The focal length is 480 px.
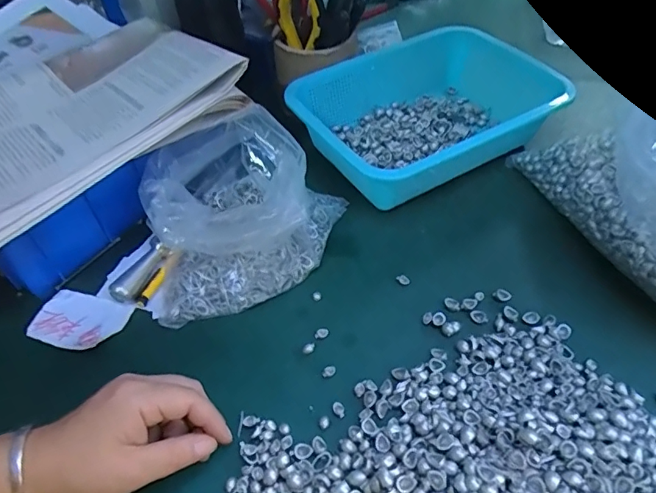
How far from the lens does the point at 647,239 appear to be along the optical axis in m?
0.38

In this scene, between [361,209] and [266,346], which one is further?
[361,209]

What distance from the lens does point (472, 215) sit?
48.5 cm

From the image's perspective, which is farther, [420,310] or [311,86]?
[311,86]

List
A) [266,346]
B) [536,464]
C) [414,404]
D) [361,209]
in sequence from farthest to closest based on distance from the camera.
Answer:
1. [361,209]
2. [266,346]
3. [414,404]
4. [536,464]

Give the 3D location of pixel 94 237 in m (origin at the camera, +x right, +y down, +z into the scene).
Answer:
(-0.247, -0.010, 0.511)

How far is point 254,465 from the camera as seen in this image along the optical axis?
330 mm

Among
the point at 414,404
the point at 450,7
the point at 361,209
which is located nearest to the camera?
the point at 414,404

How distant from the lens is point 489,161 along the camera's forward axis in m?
0.53

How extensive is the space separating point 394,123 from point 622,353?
327 mm

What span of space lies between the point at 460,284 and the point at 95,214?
351 millimetres

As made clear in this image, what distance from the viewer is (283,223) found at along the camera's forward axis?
39.1 centimetres

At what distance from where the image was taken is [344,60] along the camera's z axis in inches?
21.37

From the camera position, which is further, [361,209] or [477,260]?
[361,209]

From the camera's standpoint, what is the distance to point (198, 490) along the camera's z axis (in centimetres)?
32.4

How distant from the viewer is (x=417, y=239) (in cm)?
46.5

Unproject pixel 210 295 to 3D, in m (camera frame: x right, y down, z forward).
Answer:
(-0.101, 0.042, 0.415)

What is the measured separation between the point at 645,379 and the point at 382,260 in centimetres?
22.4

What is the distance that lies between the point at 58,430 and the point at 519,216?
1.414 ft

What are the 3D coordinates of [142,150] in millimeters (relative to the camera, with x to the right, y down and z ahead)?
(-158, -82, 414)

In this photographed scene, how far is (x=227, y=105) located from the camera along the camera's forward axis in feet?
1.46

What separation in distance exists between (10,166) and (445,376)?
427 millimetres

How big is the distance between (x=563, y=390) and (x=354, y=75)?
0.39m
